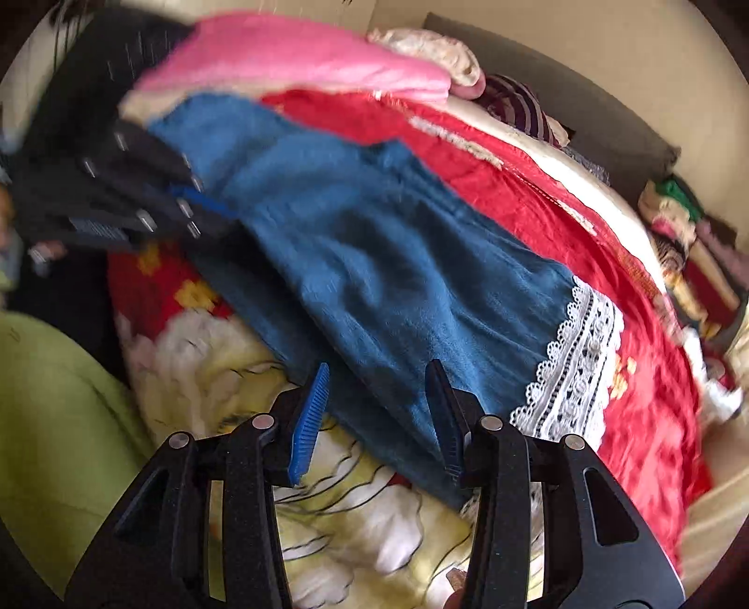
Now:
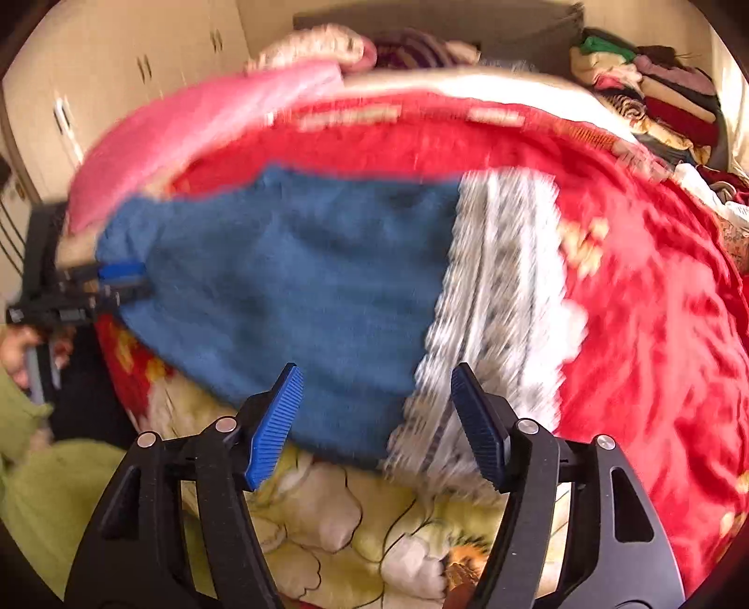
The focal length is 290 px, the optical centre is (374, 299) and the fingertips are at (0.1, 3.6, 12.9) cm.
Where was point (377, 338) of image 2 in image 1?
[484, 368]
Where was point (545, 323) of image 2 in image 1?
[594, 420]
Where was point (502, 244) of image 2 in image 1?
[588, 344]
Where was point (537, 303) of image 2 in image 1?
[594, 402]
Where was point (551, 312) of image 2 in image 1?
[598, 414]
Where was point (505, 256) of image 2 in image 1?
[587, 354]
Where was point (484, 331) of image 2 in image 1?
[561, 405]
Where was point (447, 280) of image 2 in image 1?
[551, 352]
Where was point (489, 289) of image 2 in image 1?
[573, 375]
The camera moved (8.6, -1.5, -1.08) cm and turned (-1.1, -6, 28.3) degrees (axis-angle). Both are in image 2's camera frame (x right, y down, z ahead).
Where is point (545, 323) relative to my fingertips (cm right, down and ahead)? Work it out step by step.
Match in image 1: (594, 420)
Lens distortion: too large to triangulate
Depth by eye ≈ 12.3 cm
Right of the camera ≈ 8.4 cm
Down from the camera ≈ 1.1 cm
Offset = (right, down, depth) - fingertips = (8.4, 1.1, 12.3) - (0.1, 3.6, 12.9) = (8.3, -2.5, -0.6) cm
Between the fingers? no
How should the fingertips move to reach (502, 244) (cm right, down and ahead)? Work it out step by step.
Match in image 1: (588, 344)
Lens distortion: too large to triangulate
Depth by eye ≈ 15.9 cm
Right of the camera ≈ 7.7 cm
Down from the camera ≈ -3.3 cm
Offset = (right, down, depth) - fingertips = (7.7, -3.3, 15.9) - (0.1, 3.6, 12.9) = (7.6, -6.9, 3.0) cm
Between the fingers? no
